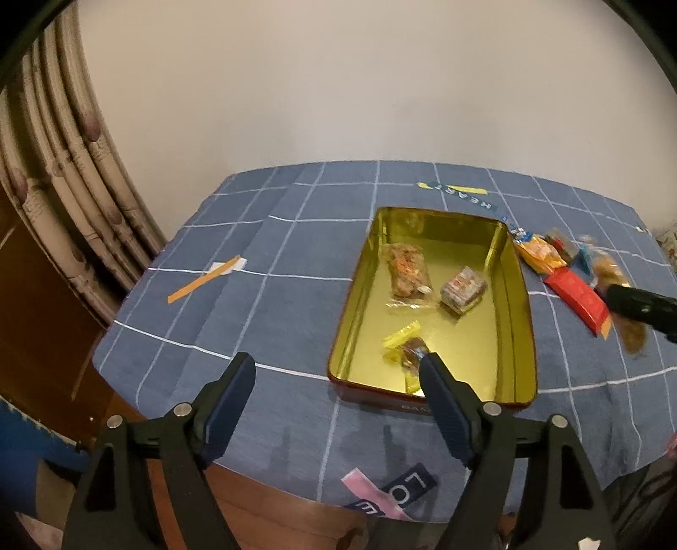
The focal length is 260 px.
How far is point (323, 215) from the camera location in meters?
0.421

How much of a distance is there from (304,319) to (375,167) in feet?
1.291

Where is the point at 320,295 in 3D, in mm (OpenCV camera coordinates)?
(-21, 9, 311)

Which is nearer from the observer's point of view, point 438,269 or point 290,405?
point 290,405

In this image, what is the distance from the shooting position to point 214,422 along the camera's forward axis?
0.068m

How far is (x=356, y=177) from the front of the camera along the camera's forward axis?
1.630ft

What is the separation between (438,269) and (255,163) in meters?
0.545

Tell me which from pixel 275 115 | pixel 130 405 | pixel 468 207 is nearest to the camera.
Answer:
pixel 130 405

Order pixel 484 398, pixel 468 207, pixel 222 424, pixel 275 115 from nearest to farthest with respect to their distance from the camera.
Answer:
1. pixel 222 424
2. pixel 484 398
3. pixel 468 207
4. pixel 275 115

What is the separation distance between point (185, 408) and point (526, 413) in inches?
10.52

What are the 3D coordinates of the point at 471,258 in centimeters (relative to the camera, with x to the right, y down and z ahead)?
(17.7, -3.8, 31.2)

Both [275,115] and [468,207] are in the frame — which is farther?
[275,115]

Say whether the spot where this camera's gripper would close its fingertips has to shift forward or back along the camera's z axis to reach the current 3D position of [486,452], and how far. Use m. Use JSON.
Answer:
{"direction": "back", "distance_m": 0.080}

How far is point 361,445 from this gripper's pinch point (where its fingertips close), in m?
0.120

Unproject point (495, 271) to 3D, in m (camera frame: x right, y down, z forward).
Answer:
(0.204, -0.021, 0.293)

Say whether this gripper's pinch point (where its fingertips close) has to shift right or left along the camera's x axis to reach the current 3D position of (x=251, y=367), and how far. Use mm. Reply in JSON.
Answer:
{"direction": "left", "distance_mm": 36}

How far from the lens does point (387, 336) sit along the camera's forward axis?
0.259m

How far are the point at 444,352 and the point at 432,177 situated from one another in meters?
0.376

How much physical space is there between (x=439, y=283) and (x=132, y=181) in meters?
1.076

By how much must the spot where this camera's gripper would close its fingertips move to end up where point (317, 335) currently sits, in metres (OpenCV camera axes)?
(-0.021, 0.016, 0.145)

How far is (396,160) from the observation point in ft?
1.746

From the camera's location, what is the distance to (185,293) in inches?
13.81

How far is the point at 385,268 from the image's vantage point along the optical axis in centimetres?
31.8

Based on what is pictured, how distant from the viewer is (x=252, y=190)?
0.539m

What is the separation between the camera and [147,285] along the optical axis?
0.380 metres

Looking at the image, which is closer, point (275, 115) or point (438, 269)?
point (438, 269)

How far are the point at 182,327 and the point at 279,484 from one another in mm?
238
